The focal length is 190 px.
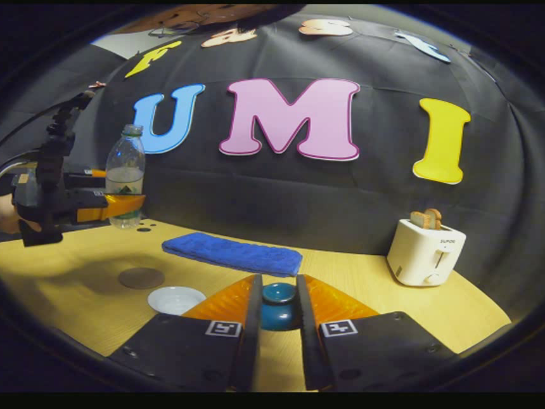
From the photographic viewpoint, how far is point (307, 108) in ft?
1.40

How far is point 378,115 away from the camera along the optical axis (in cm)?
38.2

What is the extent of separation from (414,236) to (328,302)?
0.33m

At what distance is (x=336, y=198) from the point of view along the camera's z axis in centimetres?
47.9

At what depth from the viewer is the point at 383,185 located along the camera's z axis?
434 mm

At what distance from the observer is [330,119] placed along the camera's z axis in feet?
1.38

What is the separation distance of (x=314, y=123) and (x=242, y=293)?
458 millimetres

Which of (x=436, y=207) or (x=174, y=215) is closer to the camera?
(x=436, y=207)

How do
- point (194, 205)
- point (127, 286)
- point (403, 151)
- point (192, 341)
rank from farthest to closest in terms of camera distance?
1. point (194, 205)
2. point (403, 151)
3. point (127, 286)
4. point (192, 341)

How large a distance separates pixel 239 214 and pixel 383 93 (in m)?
0.59

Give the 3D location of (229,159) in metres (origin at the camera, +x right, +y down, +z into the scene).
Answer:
(-0.122, -0.145, 0.520)

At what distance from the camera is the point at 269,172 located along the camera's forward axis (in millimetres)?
504

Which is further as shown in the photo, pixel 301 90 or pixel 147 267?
pixel 301 90

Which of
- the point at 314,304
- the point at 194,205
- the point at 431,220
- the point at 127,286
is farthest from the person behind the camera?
the point at 194,205

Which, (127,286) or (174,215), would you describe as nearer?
(127,286)

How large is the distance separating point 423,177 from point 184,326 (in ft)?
1.91

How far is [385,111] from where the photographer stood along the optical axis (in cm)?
37.3

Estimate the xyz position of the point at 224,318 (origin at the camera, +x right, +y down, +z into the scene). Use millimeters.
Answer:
(-25, 63, 76)

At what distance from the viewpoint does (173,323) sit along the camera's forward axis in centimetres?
5.9

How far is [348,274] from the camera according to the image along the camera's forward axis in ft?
1.26

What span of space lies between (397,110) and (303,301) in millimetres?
543

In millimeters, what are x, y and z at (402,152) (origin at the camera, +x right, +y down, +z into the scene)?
(336, -160, 393)

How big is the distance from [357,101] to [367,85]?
0.08m
